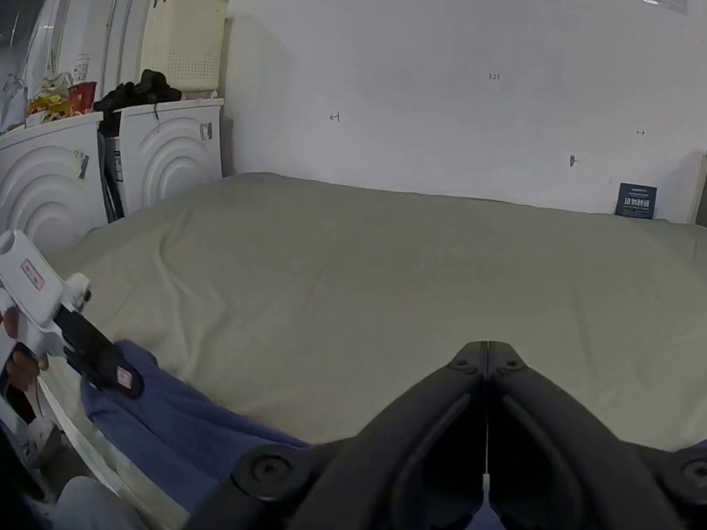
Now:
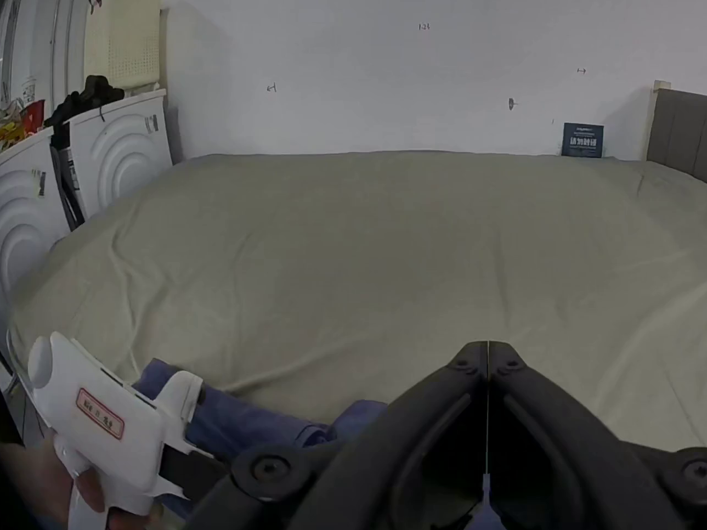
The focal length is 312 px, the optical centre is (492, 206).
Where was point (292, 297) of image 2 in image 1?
[378, 345]
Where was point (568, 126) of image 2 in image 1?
[624, 186]
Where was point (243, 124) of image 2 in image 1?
[301, 148]
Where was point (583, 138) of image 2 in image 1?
[637, 199]
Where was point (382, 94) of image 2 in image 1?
[446, 138]
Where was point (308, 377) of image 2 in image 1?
hidden
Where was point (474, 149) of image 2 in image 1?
[531, 202]
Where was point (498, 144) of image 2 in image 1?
[556, 198]
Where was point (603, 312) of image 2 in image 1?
[676, 376]
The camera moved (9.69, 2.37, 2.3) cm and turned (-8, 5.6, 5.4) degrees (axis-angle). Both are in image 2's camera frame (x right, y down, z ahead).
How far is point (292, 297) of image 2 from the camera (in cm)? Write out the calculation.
Match in image 1: (378, 345)
Lens distortion: too large to triangulate
Depth ≈ 35.1 cm
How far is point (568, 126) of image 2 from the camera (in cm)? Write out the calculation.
Match in image 1: (624, 186)
Lens distortion: too large to triangulate
Depth ≈ 119.8 cm
